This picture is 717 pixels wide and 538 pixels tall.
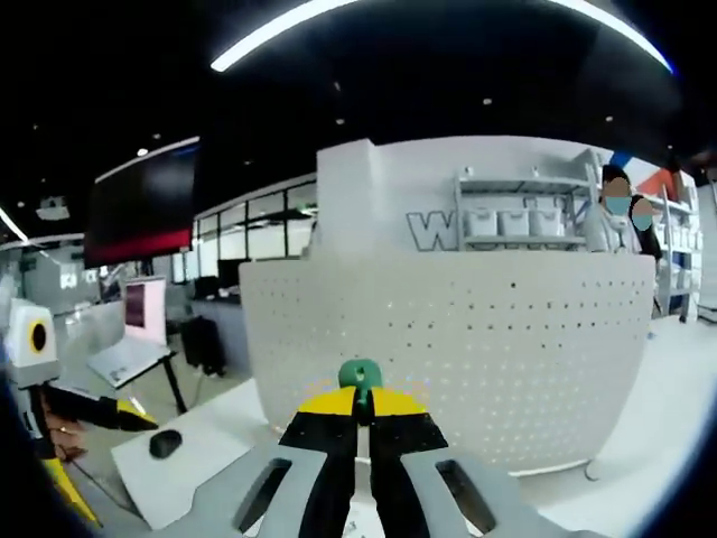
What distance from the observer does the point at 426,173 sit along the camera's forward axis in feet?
8.477

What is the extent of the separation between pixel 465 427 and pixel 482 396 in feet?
0.200

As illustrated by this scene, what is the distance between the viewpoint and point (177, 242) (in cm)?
50.1

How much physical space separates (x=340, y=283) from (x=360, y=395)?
22.6cm

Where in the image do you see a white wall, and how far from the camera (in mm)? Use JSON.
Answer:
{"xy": [393, 185], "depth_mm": 2751}

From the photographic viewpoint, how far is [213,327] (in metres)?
2.247

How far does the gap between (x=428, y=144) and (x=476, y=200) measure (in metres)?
0.926

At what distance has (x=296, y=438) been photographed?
0.200ft

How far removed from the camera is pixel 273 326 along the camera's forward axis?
0.388 m

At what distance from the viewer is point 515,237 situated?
1782mm

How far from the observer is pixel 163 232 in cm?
48.7

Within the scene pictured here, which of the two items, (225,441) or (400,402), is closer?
(400,402)

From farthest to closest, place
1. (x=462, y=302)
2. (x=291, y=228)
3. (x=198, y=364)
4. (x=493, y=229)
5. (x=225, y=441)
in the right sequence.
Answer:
(x=291, y=228), (x=198, y=364), (x=493, y=229), (x=225, y=441), (x=462, y=302)

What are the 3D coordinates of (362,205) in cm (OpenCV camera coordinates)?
(-0.8, -84.5, 269.7)

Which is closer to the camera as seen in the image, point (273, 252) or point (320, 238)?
point (320, 238)

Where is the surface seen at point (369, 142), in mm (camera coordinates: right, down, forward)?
(75, -1673, 2610)

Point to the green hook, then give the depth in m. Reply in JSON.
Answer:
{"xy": [361, 376], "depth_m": 0.121}

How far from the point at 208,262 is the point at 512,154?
5.966 metres

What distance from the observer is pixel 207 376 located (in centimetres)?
201.1

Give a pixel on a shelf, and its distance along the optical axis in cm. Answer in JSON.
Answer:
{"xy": [510, 239], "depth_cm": 180.6}

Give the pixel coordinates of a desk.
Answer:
[129, 356]

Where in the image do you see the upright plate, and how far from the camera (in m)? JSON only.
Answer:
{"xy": [448, 359], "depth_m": 0.277}
